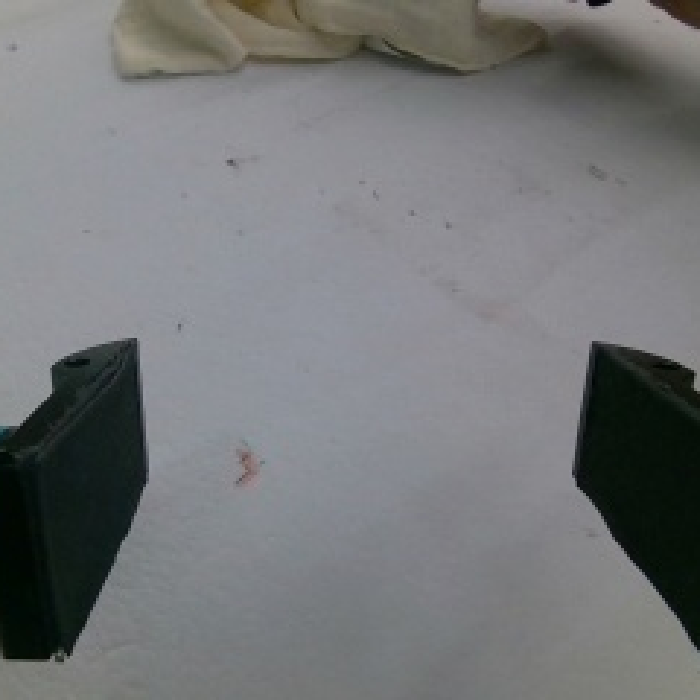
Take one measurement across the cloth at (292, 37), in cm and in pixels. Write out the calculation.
Actual span: about 21.8 cm
Edges: (112, 37), (543, 37)
Span in pixels = 543 - 112 = 431 px
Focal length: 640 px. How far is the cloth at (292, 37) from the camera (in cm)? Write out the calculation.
Depth = focal length * actual span / span in pixels = 640 * 21.8 / 431 = 32.4 cm
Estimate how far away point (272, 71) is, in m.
0.306
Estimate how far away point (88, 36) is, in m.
0.327
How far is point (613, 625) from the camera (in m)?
0.142
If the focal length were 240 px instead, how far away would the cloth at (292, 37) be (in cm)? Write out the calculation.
Depth = focal length * actual span / span in pixels = 240 * 21.8 / 431 = 12.1 cm
